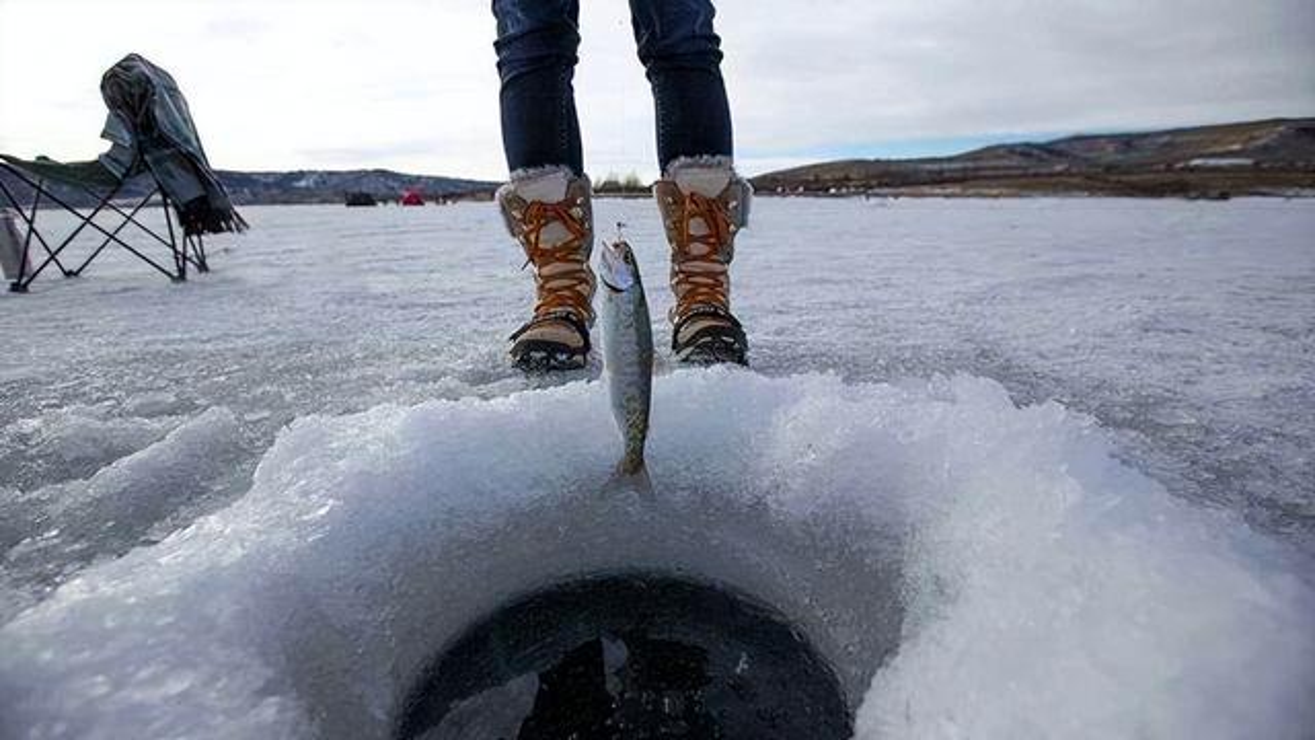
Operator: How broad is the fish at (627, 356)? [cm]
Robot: roughly 4.4 centimeters
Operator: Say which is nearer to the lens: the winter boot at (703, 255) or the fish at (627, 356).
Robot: the fish
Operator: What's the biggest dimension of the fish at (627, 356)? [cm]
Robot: roughly 22.7 centimeters
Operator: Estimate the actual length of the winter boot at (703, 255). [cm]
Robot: roughly 32.7 centimeters
